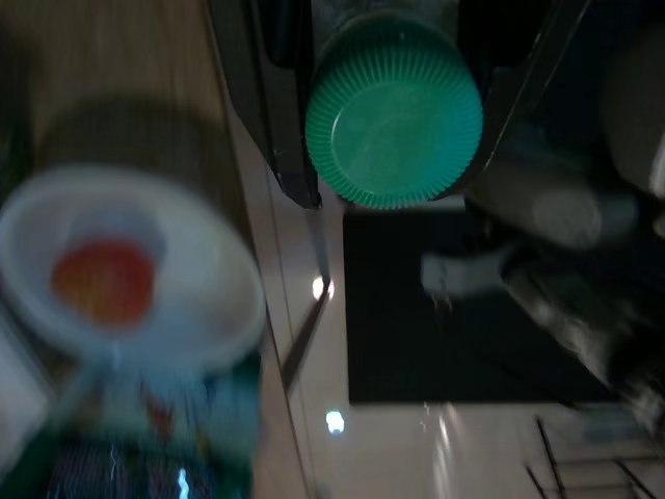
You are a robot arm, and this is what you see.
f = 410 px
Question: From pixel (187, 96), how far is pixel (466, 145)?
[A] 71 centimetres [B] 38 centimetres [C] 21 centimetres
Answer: [C] 21 centimetres

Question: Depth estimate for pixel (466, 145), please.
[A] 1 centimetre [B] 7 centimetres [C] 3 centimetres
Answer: [B] 7 centimetres

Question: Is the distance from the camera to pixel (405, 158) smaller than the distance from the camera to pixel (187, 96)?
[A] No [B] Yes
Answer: [B] Yes

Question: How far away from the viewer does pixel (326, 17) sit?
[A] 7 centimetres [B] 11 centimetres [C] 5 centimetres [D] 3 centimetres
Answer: [A] 7 centimetres

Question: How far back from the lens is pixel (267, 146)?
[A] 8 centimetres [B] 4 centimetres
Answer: [A] 8 centimetres

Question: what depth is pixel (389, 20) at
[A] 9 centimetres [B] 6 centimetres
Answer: [B] 6 centimetres

